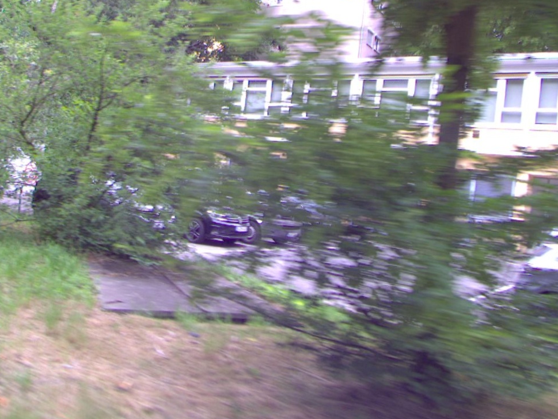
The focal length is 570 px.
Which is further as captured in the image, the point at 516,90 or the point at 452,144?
the point at 516,90

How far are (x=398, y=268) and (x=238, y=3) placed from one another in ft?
5.03

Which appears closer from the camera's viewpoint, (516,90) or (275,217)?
(275,217)

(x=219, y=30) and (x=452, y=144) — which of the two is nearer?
(x=219, y=30)

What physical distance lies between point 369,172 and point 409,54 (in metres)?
2.29

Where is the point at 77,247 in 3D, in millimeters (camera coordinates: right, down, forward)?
(-3144, 571, 8620)

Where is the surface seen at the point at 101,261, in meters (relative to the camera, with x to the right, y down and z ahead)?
(-2.58, 0.73, 8.07)

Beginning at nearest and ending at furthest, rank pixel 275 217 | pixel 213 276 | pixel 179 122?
pixel 275 217
pixel 179 122
pixel 213 276

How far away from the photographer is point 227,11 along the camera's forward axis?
95.1 inches

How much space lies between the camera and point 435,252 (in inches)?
109

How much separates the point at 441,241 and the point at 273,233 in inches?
33.5

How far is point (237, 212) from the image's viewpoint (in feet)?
8.38

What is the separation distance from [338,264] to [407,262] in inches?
17.4

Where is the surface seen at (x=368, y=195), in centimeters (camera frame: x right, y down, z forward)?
(46, -7, 302)

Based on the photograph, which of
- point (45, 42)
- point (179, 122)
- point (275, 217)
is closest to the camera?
point (275, 217)

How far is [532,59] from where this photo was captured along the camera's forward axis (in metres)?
4.44

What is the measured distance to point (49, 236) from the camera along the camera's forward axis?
28.9 feet

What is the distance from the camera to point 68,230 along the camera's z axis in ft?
27.5

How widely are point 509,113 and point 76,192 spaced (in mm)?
20514

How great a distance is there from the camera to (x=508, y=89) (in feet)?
80.0

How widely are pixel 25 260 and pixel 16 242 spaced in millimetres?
2000

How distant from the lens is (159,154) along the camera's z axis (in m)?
3.41

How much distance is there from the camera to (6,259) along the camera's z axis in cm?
692
